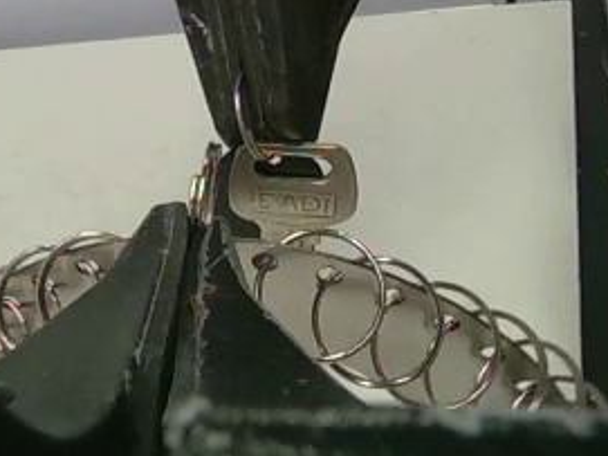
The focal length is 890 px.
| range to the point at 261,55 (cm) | 16.6 |
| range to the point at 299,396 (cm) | 7.9 |
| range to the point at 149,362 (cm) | 8.6 |
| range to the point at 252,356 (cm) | 8.9 |
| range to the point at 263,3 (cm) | 16.2 |
